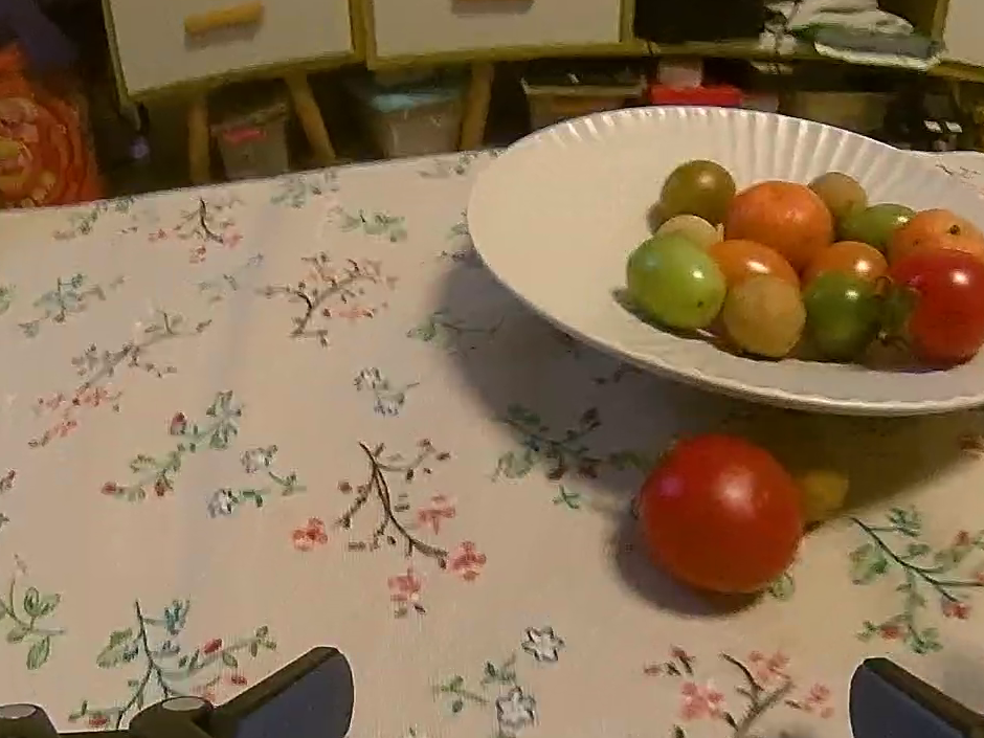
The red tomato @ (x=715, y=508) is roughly 38 mm across.
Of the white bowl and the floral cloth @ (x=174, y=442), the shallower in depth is the floral cloth.
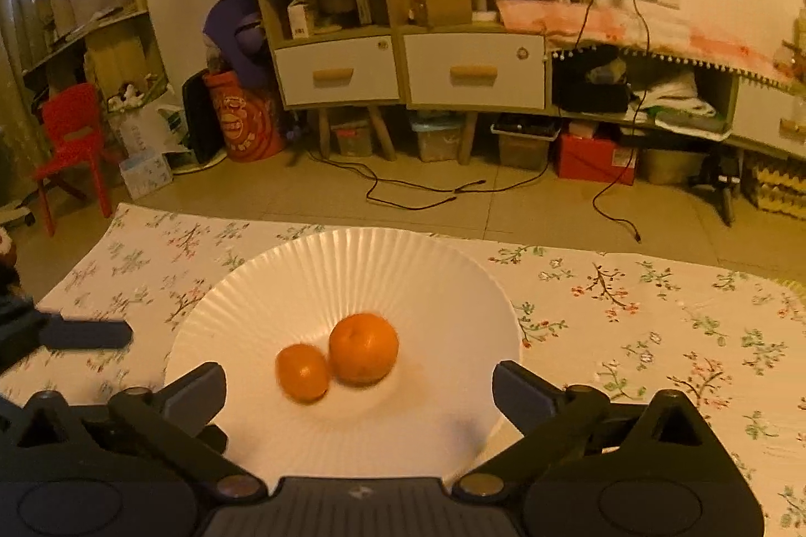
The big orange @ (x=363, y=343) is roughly 40 mm across.
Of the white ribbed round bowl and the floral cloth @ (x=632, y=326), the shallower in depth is the white ribbed round bowl.
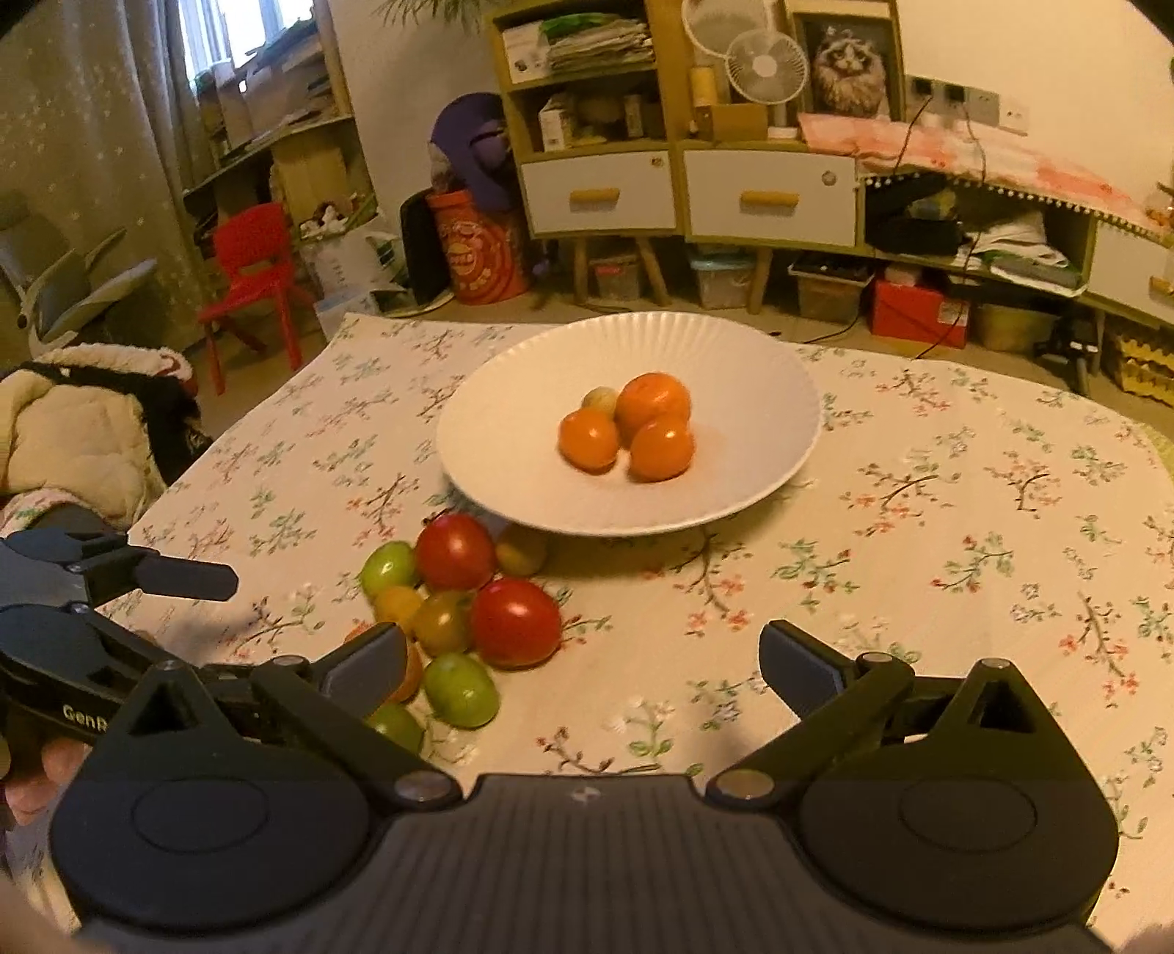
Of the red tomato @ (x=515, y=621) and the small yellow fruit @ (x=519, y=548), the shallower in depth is the red tomato.
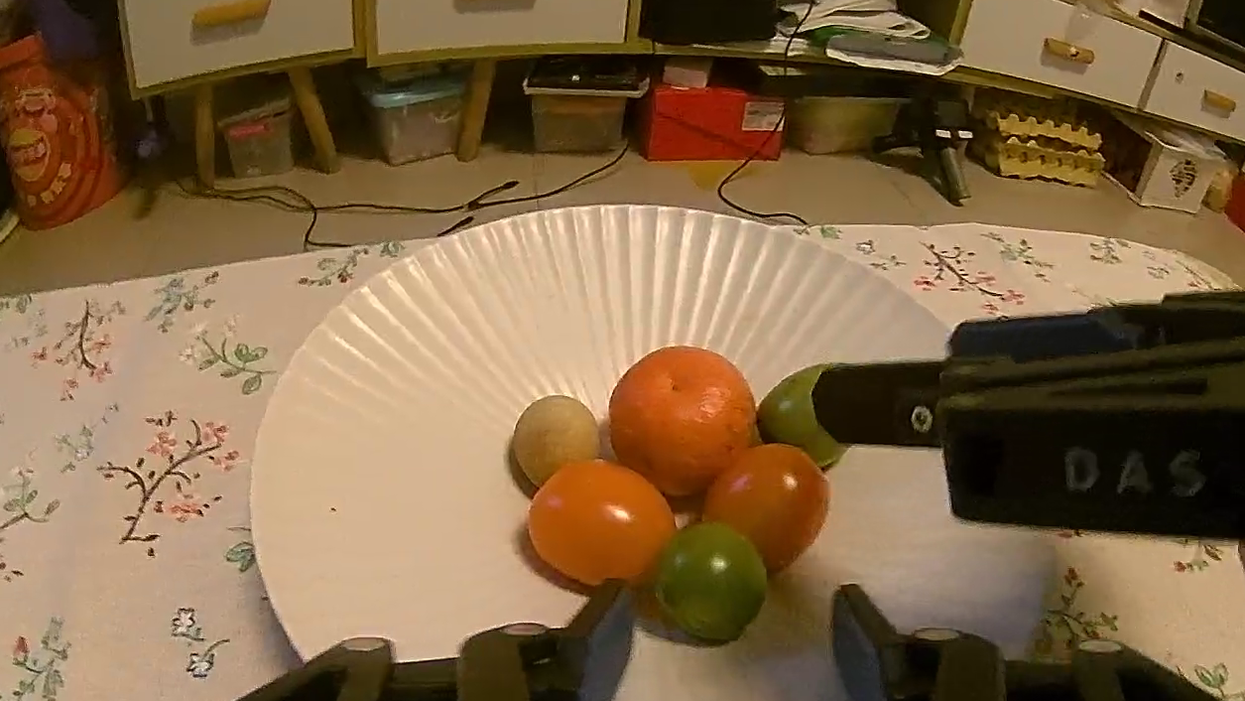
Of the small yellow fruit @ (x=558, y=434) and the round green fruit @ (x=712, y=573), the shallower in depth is the round green fruit.
